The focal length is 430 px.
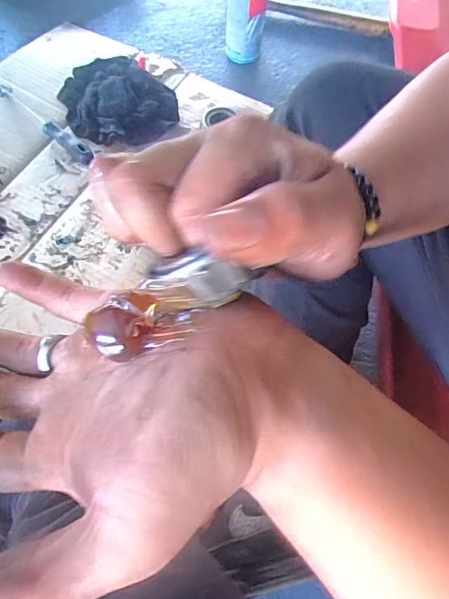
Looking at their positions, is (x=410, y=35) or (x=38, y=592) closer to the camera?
(x=38, y=592)

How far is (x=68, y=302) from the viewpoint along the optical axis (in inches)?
7.70

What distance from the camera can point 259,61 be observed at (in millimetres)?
776

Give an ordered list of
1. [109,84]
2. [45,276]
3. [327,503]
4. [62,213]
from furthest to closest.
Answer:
[109,84] > [62,213] > [45,276] > [327,503]

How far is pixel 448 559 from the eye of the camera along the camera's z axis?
0.467ft

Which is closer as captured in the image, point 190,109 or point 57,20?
point 190,109

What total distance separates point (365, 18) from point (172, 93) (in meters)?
0.406

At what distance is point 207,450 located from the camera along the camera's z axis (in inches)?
5.01

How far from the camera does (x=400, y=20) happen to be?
2.194 ft

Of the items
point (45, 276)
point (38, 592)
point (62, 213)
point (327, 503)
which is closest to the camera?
point (38, 592)

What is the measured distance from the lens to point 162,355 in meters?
0.153

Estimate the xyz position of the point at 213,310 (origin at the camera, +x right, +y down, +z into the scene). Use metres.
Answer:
(-0.004, 0.004, 0.158)

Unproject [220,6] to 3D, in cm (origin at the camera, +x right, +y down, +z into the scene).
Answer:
(-0.8, -56.5, 82.5)

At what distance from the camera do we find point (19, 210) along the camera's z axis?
615mm

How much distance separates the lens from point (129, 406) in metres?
0.143

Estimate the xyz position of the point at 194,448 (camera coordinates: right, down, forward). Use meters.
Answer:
(-0.009, 0.044, 0.126)

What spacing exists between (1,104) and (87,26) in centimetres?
26.8

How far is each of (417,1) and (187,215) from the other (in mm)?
774

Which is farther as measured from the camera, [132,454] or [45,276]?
[45,276]

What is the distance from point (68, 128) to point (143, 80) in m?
0.150

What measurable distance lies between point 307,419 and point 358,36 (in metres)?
0.869

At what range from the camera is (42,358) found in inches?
7.74

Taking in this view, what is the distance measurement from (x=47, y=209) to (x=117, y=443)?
55.9 cm
